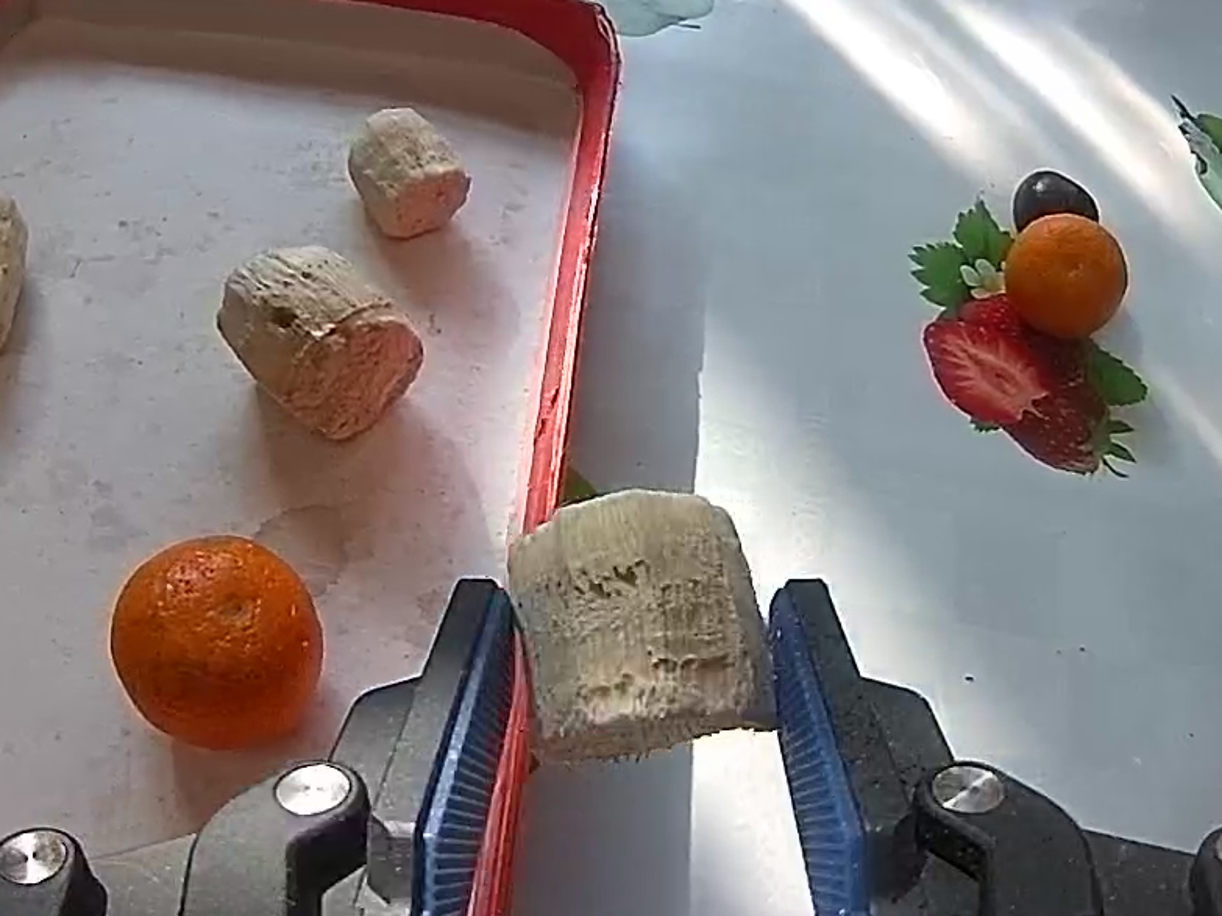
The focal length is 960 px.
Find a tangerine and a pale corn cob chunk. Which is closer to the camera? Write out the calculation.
Tangerine: at (213, 620), depth: about 13.6 cm
Pale corn cob chunk: at (308, 325), depth: about 17.3 cm
Compare the depths: 13.6 < 17.3
Answer: tangerine
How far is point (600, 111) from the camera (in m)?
0.24
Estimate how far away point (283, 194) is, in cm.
23.4
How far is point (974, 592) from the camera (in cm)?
20.9
